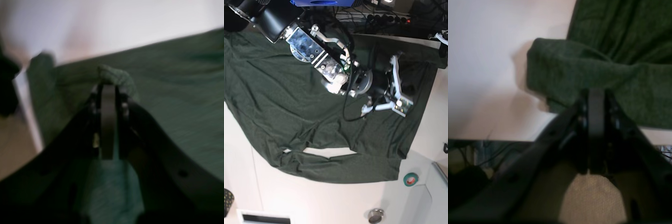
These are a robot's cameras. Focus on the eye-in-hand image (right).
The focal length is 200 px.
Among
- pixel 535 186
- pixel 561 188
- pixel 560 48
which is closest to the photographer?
pixel 535 186

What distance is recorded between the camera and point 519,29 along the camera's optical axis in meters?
0.177

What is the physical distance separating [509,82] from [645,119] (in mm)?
119

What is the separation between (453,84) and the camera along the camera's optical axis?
0.626 feet

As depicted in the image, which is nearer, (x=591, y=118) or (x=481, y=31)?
(x=591, y=118)

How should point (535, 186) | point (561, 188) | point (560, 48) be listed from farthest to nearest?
point (560, 48)
point (561, 188)
point (535, 186)

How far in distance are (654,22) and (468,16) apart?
15.6 centimetres

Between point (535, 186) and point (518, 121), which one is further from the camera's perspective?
point (518, 121)

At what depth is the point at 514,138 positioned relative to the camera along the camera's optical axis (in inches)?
7.33

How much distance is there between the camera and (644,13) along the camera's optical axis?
15.8 centimetres

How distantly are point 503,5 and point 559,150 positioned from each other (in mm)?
150

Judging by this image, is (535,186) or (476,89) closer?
(535,186)

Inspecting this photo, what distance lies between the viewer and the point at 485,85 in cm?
18.6

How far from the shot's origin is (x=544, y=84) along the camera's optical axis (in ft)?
0.527

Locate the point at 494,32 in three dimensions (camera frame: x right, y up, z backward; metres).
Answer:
(-0.054, 0.067, -0.181)

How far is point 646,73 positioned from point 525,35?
106 millimetres

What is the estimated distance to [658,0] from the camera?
15.5 cm

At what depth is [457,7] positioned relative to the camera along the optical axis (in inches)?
7.28

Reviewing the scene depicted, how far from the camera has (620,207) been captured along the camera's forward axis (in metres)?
0.969

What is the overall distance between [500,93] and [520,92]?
17 mm

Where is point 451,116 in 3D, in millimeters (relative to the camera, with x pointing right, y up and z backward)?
(-93, -4, -194)

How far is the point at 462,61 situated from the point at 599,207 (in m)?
0.998

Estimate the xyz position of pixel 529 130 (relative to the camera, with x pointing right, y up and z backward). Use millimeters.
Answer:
(-25, -16, -183)
